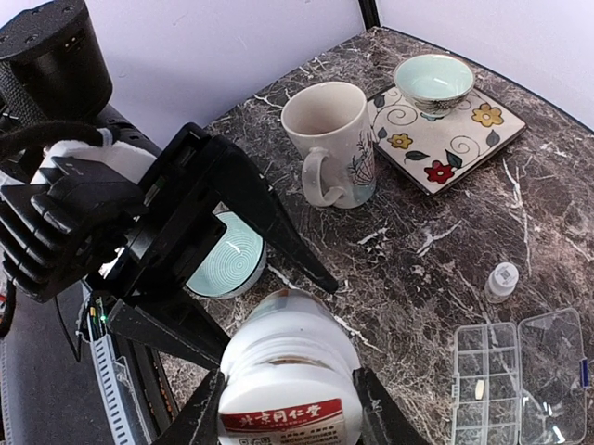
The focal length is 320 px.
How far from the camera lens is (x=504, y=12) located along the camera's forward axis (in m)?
0.360

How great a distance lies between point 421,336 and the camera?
29.3 centimetres

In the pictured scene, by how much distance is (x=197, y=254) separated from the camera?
0.161m

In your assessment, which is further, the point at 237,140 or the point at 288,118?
the point at 237,140

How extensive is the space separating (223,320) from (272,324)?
0.302 m

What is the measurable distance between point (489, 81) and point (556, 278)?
36.0cm

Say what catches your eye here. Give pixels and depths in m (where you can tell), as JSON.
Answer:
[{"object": "small white-capped vial", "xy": [502, 280], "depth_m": 0.245}, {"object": "flowered plate", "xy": [464, 139], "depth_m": 0.384}, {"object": "clear container", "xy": [515, 371]}, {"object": "mug", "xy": [329, 139], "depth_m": 0.293}]

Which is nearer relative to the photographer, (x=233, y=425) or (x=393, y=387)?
(x=233, y=425)

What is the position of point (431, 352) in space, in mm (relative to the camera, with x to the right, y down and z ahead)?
(143, 130, 280)

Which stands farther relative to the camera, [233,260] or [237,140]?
[237,140]

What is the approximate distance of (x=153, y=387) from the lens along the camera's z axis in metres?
0.354

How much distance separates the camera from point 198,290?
1.177 feet

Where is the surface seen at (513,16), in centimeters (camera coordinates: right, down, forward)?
(36.6, -33.7, 34.9)

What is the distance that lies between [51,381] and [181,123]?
1.903 ft

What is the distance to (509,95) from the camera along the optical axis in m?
0.409

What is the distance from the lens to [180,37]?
51.9 centimetres

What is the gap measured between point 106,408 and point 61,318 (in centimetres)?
22.4

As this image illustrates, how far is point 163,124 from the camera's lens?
24.31 inches
